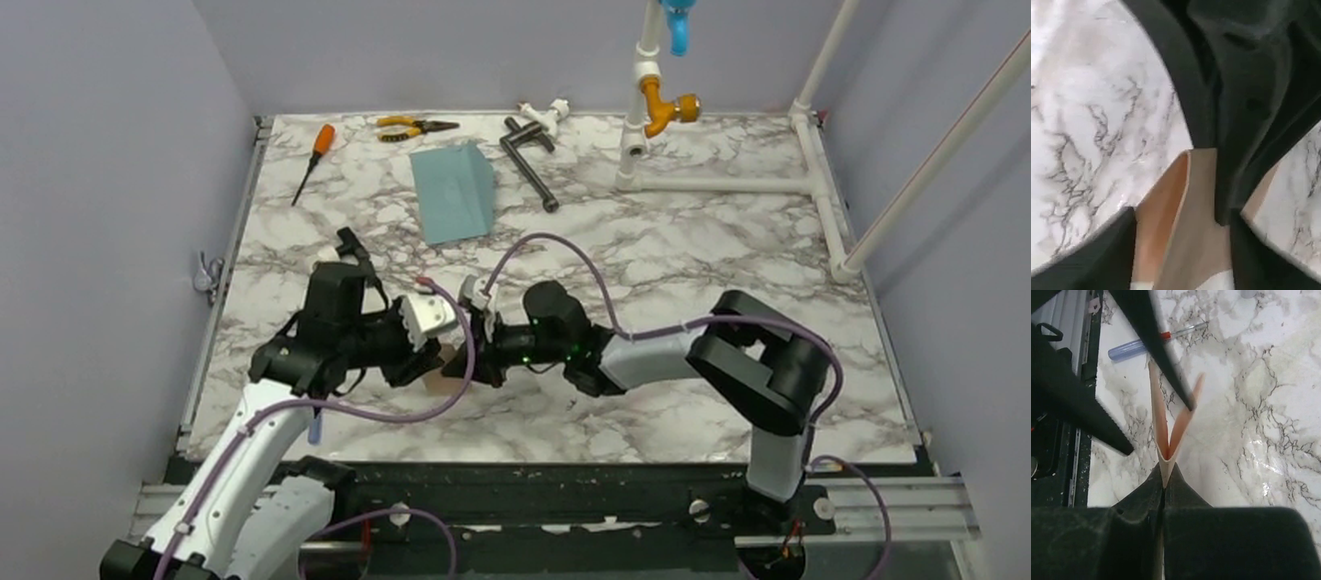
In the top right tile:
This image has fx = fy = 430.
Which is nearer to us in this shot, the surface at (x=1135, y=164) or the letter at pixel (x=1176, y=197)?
The letter at pixel (x=1176, y=197)
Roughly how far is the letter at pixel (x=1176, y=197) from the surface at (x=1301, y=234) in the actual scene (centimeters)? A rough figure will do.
13cm
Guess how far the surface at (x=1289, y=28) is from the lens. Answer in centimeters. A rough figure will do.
9cm
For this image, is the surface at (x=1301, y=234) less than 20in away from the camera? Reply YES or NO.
YES
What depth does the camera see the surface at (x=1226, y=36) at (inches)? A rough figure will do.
4in
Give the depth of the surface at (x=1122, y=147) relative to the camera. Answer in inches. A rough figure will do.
11in
